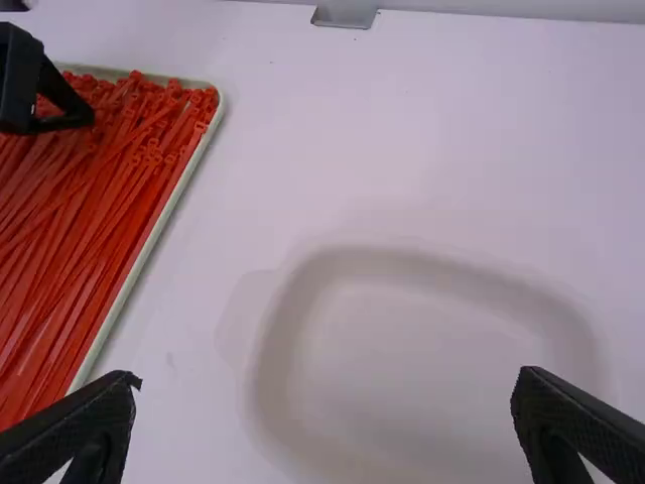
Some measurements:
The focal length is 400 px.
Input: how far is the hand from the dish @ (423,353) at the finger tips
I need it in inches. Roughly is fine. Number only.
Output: 7
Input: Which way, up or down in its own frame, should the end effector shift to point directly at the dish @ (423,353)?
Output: down
